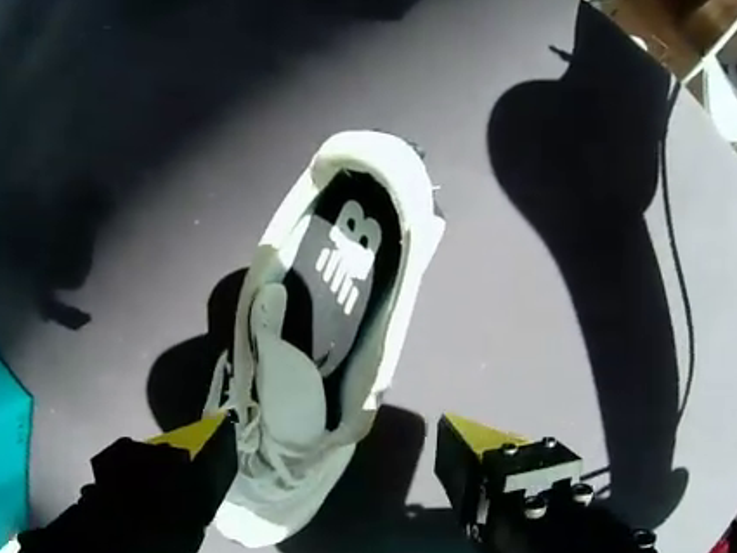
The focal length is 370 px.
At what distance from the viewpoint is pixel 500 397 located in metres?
0.254

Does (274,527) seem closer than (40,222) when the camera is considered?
Yes

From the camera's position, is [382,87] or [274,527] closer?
[274,527]

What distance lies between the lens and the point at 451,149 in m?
0.246

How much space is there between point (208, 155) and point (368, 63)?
0.458 ft

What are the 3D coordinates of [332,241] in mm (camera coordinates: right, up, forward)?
(-21, 20, 210)

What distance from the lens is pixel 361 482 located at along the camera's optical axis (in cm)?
25.8

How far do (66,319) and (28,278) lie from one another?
0.076 m

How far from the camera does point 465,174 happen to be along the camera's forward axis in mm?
247

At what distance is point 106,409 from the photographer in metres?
0.258

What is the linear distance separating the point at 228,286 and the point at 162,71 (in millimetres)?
200

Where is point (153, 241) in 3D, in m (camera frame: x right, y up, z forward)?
(-0.167, 0.028, 0.251)

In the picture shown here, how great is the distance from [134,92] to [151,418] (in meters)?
0.288

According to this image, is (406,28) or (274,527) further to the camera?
(406,28)

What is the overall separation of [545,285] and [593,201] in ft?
0.264

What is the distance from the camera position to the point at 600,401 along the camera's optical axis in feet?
0.833

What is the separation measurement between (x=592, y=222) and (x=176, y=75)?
35.9 centimetres

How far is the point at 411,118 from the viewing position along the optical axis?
0.246 meters

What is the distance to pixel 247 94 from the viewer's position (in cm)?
24.6

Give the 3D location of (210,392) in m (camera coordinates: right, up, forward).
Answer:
(-0.118, -0.089, 0.250)

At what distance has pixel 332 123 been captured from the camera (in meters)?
0.246
